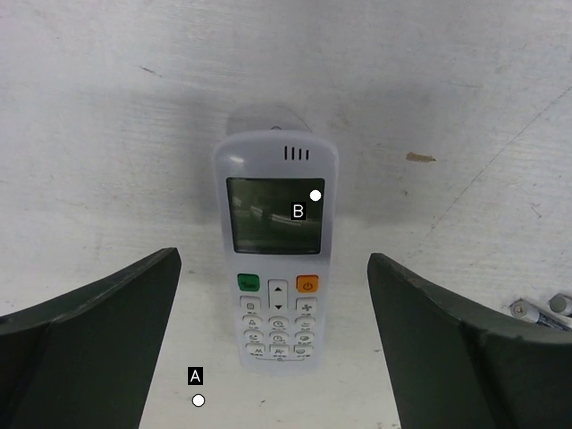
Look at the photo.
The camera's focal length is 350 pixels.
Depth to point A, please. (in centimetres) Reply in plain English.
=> 26.0 cm or so.
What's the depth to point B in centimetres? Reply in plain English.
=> The camera is 13.2 cm from point B.
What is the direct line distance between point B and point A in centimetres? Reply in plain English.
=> About 20.8 cm.
